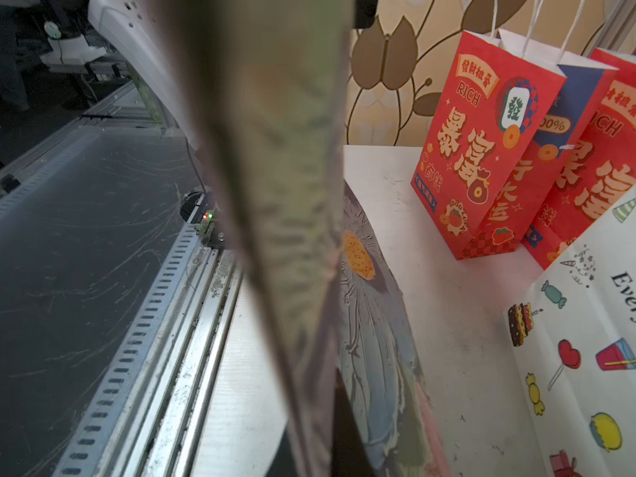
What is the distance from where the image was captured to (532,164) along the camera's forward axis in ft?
1.166

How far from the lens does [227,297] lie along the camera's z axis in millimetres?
400

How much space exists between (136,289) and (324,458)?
43.9cm

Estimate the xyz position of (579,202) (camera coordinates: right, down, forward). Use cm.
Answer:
(37.1, -4.8, 37.3)

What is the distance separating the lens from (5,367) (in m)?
0.335

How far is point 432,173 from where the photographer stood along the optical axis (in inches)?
19.56

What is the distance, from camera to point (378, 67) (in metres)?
0.635

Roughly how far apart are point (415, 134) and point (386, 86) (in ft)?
0.500

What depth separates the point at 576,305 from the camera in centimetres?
24.4

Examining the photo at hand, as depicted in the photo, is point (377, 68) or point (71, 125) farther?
point (71, 125)

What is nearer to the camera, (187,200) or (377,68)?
(187,200)

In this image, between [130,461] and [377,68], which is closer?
[130,461]

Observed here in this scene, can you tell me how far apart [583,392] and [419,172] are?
1.320 ft

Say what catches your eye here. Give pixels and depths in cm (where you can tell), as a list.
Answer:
- flowered paper bag [371, 330]
- white party bag [613, 330]: 21.0 cm
- white table [448, 289]: 40.7 cm

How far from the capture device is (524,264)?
43.8 centimetres

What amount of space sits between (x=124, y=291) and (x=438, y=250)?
1.656 ft

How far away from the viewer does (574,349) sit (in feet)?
0.792

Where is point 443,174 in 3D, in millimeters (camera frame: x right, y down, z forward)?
(222, -106, 467)
